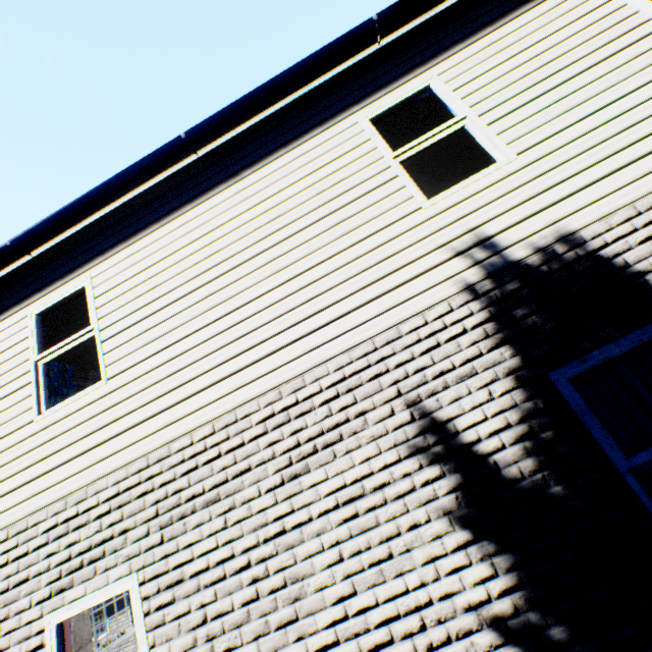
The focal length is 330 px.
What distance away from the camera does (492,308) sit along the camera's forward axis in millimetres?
2896

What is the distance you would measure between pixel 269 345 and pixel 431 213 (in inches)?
84.4

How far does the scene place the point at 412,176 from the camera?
246 inches

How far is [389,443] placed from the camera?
2770 millimetres

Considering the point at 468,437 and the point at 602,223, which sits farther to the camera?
the point at 602,223

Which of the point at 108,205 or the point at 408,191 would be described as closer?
the point at 408,191

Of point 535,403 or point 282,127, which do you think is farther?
point 282,127

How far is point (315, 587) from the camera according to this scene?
2.58m

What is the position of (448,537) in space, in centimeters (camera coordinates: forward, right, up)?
(246, 93, -160)

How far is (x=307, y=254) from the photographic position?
3574 mm

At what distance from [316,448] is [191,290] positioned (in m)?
2.32

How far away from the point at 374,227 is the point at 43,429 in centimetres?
440

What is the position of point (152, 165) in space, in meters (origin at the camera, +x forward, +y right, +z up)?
(4.13, -2.20, 2.03)

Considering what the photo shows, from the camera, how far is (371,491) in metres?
2.69

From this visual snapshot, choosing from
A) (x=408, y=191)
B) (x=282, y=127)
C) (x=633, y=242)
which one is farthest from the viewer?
(x=282, y=127)

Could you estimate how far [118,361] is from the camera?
3.79 meters

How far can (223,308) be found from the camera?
3637 mm

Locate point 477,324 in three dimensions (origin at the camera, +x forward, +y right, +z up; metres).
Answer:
(2.89, 1.34, 0.01)

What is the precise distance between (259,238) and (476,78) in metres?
3.08

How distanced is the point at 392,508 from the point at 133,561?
2.45 metres

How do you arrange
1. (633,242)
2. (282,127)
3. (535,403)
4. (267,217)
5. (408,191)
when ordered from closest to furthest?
(535,403)
(633,242)
(408,191)
(267,217)
(282,127)

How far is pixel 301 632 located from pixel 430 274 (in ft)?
10.4

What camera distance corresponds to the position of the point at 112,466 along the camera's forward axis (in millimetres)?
3381
